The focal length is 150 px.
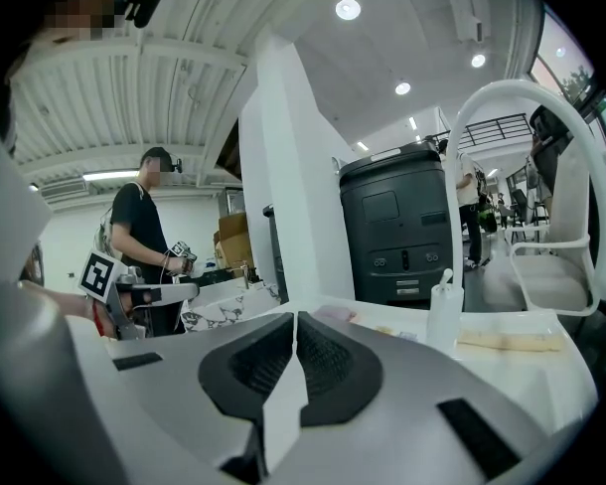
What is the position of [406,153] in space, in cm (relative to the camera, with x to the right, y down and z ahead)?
(43.3, -36.7, 50.0)

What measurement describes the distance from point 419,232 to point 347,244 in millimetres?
327

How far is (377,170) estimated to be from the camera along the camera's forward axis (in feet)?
2.03

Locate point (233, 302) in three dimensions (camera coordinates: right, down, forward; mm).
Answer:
(-304, 267, 601)

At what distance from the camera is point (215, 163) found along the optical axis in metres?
2.36

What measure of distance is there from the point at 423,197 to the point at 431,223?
114 millimetres

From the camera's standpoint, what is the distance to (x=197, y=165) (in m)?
2.33

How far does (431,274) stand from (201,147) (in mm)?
3346

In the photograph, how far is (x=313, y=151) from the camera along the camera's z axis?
602 millimetres

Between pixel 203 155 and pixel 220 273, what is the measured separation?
2172 mm

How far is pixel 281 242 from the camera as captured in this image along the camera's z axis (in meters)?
0.66

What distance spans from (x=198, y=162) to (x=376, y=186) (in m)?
3.08

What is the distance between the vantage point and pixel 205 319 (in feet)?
1.67

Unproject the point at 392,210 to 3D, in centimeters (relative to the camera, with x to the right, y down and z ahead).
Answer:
(39.9, -14.3, 60.5)

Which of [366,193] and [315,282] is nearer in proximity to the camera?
[315,282]

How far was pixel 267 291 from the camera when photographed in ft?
2.37

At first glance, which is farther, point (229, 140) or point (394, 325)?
point (229, 140)

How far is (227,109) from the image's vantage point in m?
1.35

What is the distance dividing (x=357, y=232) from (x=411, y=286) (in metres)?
0.36

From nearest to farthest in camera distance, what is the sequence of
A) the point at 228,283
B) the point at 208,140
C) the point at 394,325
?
the point at 394,325 → the point at 228,283 → the point at 208,140

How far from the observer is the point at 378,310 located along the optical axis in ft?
1.13

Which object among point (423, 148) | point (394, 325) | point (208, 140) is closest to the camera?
point (394, 325)

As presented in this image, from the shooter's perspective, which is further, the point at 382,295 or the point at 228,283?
the point at 228,283
